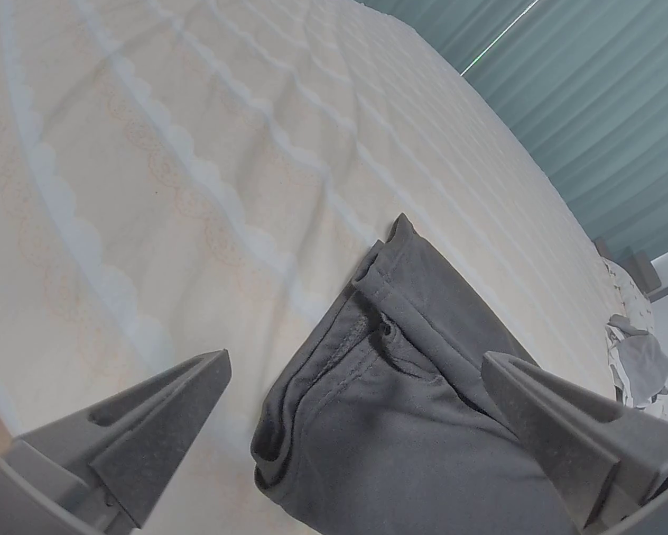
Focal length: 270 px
Operator: From where this photo was taken, how far away is the point at (535, 88) (millimeters)?
Robot: roughly 1013 mm
Operator: What's the distance from my viewpoint to the point at (601, 223) (millimeters)?
Robot: roughly 1210 mm
Operator: Camera distance of the point at (304, 436) (millimeters)?
Robot: roughly 116 mm
Operator: Find the depth of the point at (352, 53). I need it in millimeters.
Robot: roughly 354 mm
